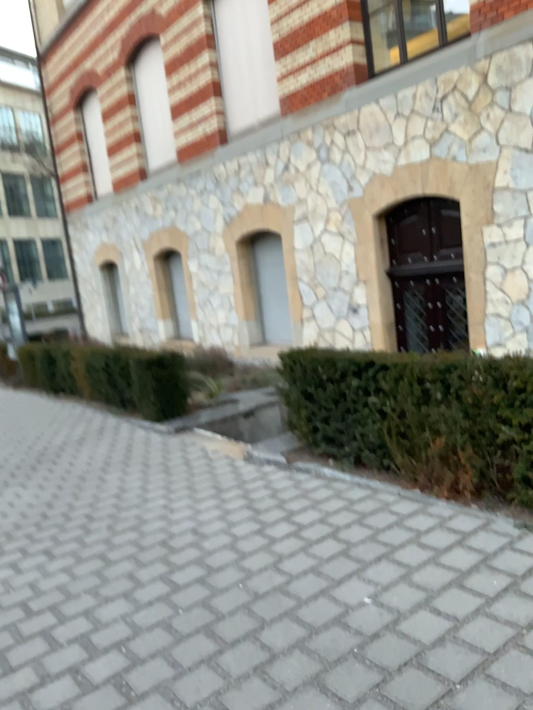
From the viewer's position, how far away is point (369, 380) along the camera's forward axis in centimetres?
395

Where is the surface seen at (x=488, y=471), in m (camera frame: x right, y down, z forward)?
(1.23, 0.69, 3.29)

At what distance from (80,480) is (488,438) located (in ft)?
9.74

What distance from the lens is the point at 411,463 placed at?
147 inches

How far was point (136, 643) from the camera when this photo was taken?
8.16 ft

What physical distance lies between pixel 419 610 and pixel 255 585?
30.3 inches

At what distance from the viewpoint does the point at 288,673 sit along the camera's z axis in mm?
2047

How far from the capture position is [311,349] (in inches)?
177

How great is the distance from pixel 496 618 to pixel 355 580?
61 cm

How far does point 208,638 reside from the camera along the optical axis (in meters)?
2.42

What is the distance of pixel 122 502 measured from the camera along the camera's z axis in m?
4.06

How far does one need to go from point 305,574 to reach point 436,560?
0.60 metres

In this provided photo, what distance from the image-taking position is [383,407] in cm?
390

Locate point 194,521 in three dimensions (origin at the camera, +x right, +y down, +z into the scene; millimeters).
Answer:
(-429, 1054, 3600)

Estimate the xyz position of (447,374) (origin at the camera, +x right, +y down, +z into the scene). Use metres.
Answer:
(1.05, 0.16, 3.45)

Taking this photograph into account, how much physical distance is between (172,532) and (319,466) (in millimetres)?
1301

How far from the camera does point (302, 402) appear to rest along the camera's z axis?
15.0 feet
